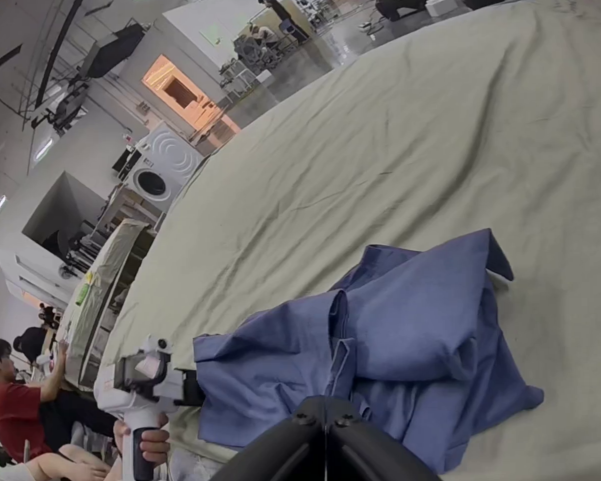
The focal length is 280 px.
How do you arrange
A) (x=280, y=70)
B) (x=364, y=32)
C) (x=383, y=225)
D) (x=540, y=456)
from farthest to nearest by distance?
(x=280, y=70) → (x=364, y=32) → (x=383, y=225) → (x=540, y=456)

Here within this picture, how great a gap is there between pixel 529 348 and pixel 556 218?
0.131m

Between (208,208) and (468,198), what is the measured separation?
0.719 meters

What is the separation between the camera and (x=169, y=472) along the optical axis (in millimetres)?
326

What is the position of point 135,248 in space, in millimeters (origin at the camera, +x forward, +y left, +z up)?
(1855, 1190, -23)

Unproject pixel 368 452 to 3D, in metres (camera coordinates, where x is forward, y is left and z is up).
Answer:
(0.062, -0.018, -0.058)

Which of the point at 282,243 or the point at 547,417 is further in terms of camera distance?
the point at 282,243

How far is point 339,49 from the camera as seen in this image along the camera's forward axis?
3529 millimetres

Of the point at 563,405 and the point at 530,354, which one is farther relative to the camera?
the point at 530,354

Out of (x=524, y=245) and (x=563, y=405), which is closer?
(x=563, y=405)

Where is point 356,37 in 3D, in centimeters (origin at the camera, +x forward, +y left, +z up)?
(345.4, -72.5, 296.8)

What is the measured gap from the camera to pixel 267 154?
29.97 inches

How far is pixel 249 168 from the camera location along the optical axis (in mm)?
788

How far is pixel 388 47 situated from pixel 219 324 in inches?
37.59

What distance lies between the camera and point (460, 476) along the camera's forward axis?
0.133 m

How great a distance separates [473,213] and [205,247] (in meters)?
0.560

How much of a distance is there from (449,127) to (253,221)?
0.386m

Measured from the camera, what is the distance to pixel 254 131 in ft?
3.425

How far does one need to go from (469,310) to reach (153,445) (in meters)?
0.398

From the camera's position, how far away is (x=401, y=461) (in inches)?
2.24

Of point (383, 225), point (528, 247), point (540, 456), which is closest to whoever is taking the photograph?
point (540, 456)

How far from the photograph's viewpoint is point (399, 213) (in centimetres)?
32.6

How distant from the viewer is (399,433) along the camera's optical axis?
0.168 metres
